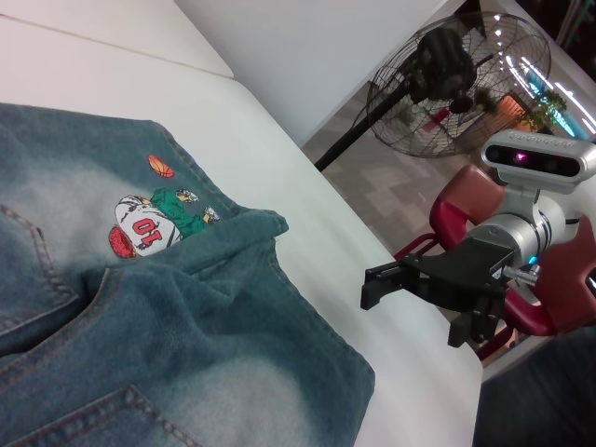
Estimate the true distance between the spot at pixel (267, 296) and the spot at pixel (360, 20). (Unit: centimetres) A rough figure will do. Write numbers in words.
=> fifty-eight centimetres
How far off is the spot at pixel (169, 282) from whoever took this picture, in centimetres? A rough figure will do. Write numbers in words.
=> thirty-three centimetres
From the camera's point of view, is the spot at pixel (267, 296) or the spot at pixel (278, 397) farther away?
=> the spot at pixel (267, 296)
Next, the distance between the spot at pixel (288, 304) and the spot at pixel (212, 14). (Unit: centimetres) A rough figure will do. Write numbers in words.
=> sixty-six centimetres
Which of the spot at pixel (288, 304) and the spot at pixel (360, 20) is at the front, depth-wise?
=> the spot at pixel (288, 304)
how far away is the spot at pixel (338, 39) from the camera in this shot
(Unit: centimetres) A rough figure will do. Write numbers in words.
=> ninety-one centimetres
